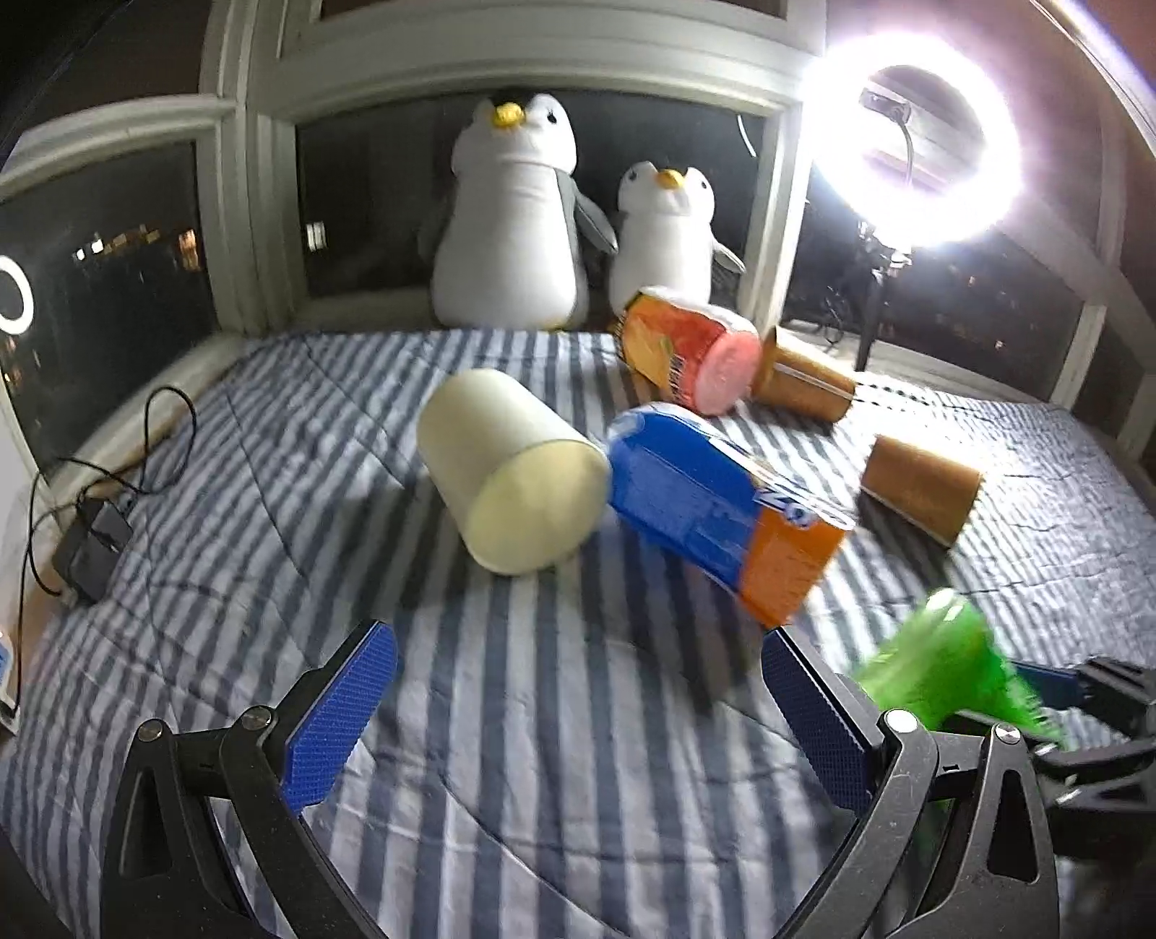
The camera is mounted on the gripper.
Q1. Depth-wise, which is further back, the brown cup at pixel 933,490 or the white cup at pixel 524,487?
A1. The brown cup.

Q2. How wide is the white cup at pixel 524,487 from the gripper's point of view?
A2. Approx. 6.6 cm.

Q3. Depth of the striped cloth from the viewer?
A3. Approx. 14.6 cm.

Q4. how long the white cup at pixel 524,487 is?
A4. Approx. 10.7 cm.

